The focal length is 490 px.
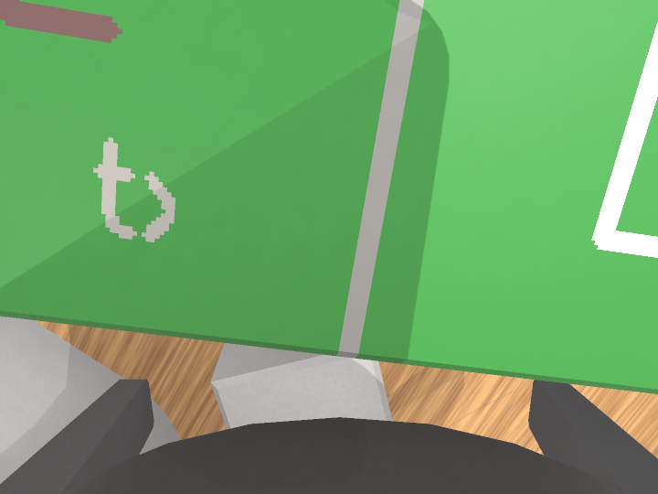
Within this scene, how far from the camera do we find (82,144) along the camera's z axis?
0.028 meters

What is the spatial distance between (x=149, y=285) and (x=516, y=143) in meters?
0.024

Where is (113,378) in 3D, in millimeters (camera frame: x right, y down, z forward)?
(-59, 36, 134)

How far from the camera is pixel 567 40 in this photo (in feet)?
0.090

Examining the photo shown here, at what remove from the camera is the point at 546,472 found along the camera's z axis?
0.036 meters

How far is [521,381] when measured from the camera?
0.142m

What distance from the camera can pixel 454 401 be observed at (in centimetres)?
14.3

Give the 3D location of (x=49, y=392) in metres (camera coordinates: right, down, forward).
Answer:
(-0.066, 0.034, 0.115)

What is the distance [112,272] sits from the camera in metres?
0.030

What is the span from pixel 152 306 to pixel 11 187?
0.011 m

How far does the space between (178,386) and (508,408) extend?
96 millimetres

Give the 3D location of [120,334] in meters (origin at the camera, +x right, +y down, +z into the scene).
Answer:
(-0.057, 0.024, 0.133)

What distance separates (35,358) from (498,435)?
0.130 m

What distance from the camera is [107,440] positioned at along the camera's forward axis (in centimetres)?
8.7

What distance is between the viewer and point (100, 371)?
13.2cm

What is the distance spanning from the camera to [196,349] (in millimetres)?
135
